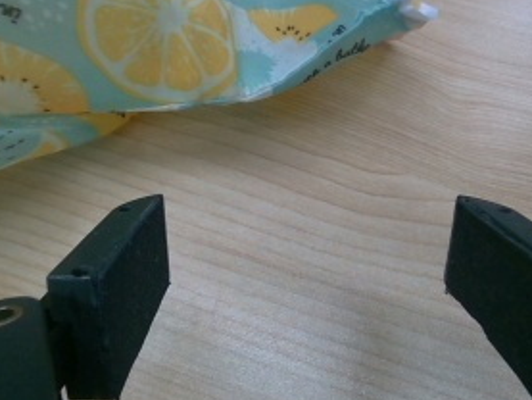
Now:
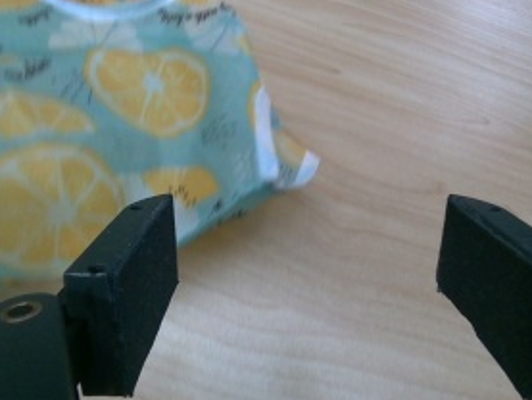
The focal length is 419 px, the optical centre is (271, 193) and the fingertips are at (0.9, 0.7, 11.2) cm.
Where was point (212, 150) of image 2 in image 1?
out of view
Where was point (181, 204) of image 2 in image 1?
[292, 40]
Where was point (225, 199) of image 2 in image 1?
[346, 25]
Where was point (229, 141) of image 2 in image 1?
out of view
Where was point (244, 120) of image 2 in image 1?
out of view
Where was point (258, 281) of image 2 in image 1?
[371, 148]
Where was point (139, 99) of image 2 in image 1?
out of view
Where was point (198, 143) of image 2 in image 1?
out of view
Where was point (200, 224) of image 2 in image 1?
[317, 53]
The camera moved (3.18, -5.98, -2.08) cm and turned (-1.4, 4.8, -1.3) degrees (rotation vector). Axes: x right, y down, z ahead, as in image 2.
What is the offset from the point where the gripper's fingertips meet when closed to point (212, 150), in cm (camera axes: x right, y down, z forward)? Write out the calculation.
In image 1: out of view, so can't triangulate
Depth by eye ≈ 16.9 cm
Right of the camera = (x - centre x) · depth / focal length = (212 - 271) · 16.9 / 419 = -2.4 cm
Down from the camera = (y - centre y) · depth / focal length = (150 - 193) · 16.9 / 419 = -1.7 cm
From the fingertips = (right, down, depth) - fingertips = (-2.4, -1.7, 16.9) - (0.9, 0.7, 11.2) = (-3.3, -2.4, 5.7) cm
Between the fingers? no
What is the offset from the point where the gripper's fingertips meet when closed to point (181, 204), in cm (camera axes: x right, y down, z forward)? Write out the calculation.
In image 1: (292, 40)
Lens distortion: small
With the camera's turn undone = (292, 40) rotated by (1.4, -4.8, 1.3) degrees = (261, 29)
Disparity in y = 29 - 204 = -175 px
Pixels from centre = 29 - 193 = -164 px
Depth = (focal length · move down - pixels from centre · move ahead) / disparity = (419 · (-5.98) - (-164) · (-2.08)) / (-175) = (-2505.62 - 341.12) / (-175) = -2846.74 / (-175) = 16.3 cm
Right of the camera = (x - centre x) · depth / focal length = (181 - 271) · 16.3 / 419 = -3.5 cm
Down from the camera = (y - centre y) · depth / focal length = (204 - 193) · 16.3 / 419 = 0.4 cm
From the fingertips = (right, down, depth) - fingertips = (-3.5, 0.4, 16.3) - (0.9, 0.7, 11.2) = (-4.4, -0.3, 5.1) cm
Between the fingers? no
